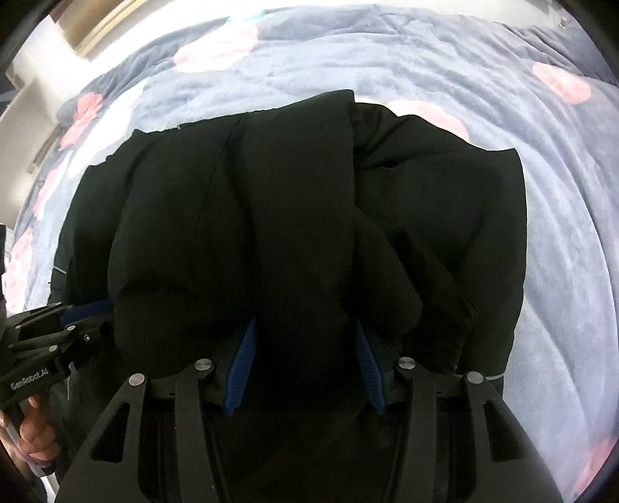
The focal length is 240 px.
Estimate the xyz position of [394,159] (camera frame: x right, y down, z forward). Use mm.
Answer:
(53, -60, 132)

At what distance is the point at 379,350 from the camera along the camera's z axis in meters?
0.085

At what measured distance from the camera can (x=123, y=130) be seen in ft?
0.963

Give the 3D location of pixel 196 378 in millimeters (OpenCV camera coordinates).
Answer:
(-38, 41, 67)

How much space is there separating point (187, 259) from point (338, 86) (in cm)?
25.3

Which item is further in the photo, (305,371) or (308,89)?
(308,89)

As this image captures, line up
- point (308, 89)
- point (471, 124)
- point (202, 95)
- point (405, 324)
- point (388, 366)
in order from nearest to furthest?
point (388, 366), point (405, 324), point (471, 124), point (308, 89), point (202, 95)

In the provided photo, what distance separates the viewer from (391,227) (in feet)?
0.386

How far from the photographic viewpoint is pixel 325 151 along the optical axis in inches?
4.48

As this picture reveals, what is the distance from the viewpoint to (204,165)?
0.120 metres

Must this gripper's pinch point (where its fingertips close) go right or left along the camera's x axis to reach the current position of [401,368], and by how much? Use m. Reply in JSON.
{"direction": "right", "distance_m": 0.032}

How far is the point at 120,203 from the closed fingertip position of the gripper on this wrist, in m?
0.164

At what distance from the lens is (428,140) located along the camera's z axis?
5.15 inches

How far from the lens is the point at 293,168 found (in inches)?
4.37

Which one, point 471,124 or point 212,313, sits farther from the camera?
point 471,124

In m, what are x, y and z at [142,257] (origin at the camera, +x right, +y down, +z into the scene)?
(-0.088, 0.000, 0.105)

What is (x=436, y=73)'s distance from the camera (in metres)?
0.206

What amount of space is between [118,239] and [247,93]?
251 mm

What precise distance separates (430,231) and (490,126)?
0.642 feet

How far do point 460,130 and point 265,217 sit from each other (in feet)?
0.698

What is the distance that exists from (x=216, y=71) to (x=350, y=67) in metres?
0.238

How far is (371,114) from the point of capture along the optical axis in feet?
0.452

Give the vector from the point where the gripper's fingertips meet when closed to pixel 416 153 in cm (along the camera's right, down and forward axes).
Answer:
(6.7, -10.2, 0.0)

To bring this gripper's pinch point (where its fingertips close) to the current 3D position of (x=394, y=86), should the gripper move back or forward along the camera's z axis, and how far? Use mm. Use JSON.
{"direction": "forward", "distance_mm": 83}

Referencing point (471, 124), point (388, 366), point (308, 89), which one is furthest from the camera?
point (308, 89)

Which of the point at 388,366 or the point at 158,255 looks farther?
the point at 158,255

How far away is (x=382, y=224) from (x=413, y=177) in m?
0.035
